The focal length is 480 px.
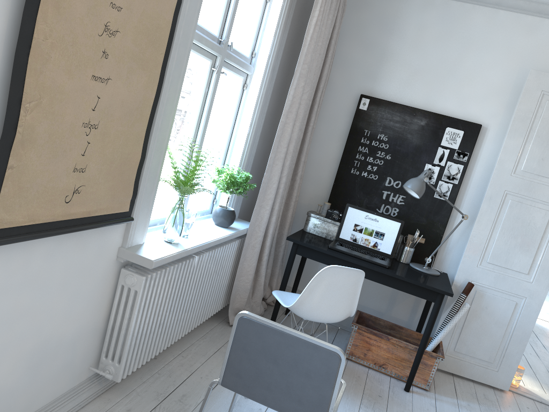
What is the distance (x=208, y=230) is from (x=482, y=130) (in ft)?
7.38

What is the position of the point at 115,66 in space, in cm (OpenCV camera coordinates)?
(-56, -52, 168)

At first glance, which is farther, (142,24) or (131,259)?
(131,259)

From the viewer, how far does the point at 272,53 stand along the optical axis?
316cm

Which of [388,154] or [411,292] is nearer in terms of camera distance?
[411,292]

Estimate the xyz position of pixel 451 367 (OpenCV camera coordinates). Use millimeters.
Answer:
(1385, 1191, 3716)

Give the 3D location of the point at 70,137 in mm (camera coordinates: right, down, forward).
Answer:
(-678, -256, 1579)

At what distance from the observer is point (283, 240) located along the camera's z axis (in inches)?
150

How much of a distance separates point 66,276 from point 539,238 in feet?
10.5

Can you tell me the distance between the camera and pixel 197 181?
2.43 m

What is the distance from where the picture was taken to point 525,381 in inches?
160

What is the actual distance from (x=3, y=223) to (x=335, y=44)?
118 inches

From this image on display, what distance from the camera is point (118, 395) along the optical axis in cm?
234

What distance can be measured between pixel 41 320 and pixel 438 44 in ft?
10.9

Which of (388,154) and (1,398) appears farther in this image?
(388,154)

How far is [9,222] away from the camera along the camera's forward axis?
1.46 metres

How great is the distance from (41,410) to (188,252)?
934mm

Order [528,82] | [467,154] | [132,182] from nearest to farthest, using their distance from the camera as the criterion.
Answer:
[132,182] < [528,82] < [467,154]

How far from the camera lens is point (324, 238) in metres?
3.67

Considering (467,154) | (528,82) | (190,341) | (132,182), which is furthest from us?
(467,154)

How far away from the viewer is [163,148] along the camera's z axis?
2211 millimetres

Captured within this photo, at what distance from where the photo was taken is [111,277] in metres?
2.18

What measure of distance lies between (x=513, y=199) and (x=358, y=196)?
3.74 feet
